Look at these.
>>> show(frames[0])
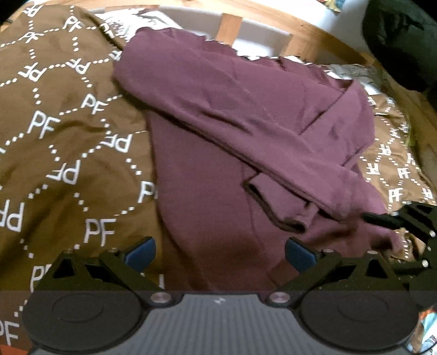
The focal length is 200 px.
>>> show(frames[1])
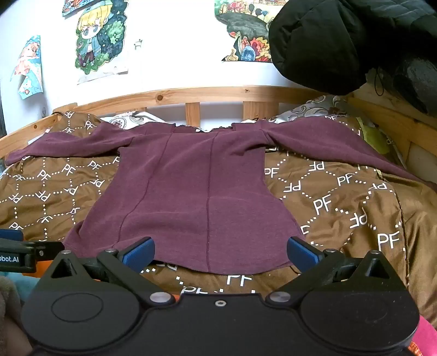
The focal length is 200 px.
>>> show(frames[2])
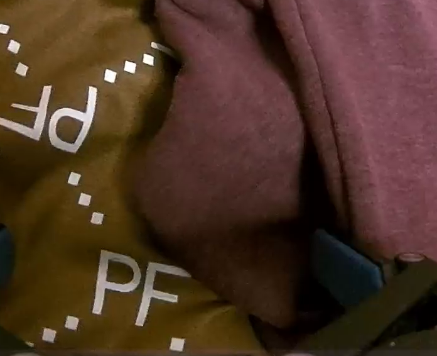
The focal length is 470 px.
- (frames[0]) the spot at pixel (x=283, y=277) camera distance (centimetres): 18.5
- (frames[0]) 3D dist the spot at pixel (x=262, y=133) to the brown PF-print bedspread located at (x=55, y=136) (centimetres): 26.3
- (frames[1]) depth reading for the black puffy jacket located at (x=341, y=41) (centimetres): 27.2
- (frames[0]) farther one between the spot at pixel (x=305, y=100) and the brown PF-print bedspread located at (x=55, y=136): spot at pixel (x=305, y=100)
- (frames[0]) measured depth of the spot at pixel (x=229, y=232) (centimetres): 20.4
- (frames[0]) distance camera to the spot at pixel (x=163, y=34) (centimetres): 25.4
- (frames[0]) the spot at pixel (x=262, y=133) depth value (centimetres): 26.9
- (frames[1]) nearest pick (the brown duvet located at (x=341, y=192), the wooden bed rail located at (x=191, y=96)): brown duvet
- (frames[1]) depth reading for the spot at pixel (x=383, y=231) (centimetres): 19.6
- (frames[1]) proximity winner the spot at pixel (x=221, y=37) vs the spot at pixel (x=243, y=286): spot at pixel (x=243, y=286)
